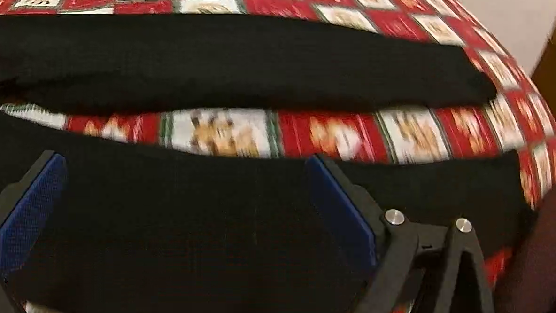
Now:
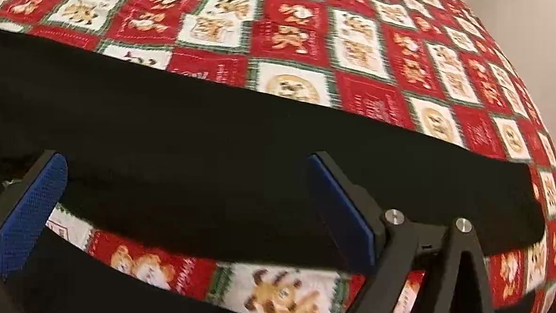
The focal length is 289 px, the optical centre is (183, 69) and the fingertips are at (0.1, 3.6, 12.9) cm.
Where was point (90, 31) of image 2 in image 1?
[49, 7]
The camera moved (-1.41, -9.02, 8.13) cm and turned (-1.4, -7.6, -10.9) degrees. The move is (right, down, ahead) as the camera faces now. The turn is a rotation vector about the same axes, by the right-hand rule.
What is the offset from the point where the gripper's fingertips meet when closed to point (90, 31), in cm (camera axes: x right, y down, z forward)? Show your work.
In image 1: (49, 7)
Lens distortion: too large to triangulate
Estimated depth ≈ 33.5 cm
Right of the camera ≈ -11.3 cm
Down from the camera ≈ -4.6 cm
From the fingertips = (right, down, depth) - fingertips = (-11.3, -4.6, 33.5) - (0.1, 3.6, 12.9) = (-11.4, -8.2, 20.6) cm
Is that point where the fingertips would close? no
